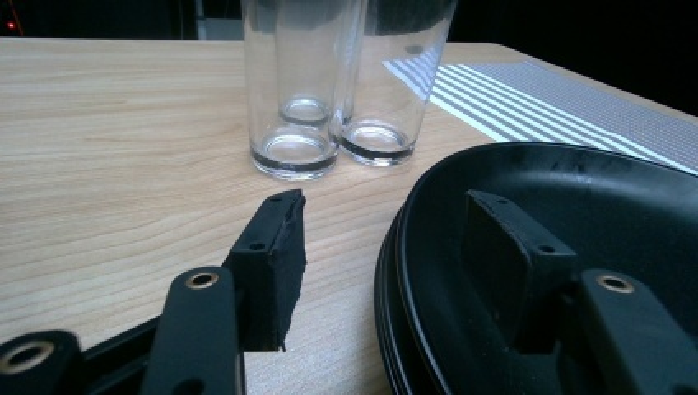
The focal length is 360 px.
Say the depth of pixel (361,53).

~20.5 centimetres

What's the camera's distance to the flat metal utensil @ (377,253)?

Not in the image

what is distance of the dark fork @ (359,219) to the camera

Can't see any dark fork

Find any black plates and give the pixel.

(577,190)

